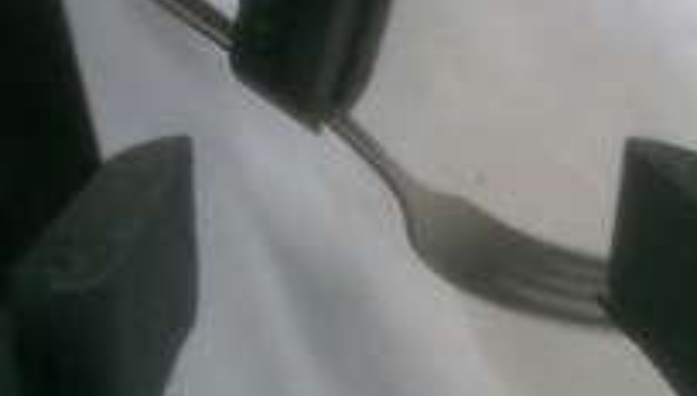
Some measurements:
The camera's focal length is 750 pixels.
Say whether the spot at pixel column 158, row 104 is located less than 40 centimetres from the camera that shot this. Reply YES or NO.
YES
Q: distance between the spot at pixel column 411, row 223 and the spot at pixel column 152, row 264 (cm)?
13.6 centimetres
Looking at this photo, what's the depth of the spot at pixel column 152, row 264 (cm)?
8.0 centimetres
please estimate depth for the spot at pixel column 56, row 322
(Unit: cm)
6.6 centimetres
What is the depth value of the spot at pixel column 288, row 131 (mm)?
218 millimetres
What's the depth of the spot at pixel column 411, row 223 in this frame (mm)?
210 millimetres
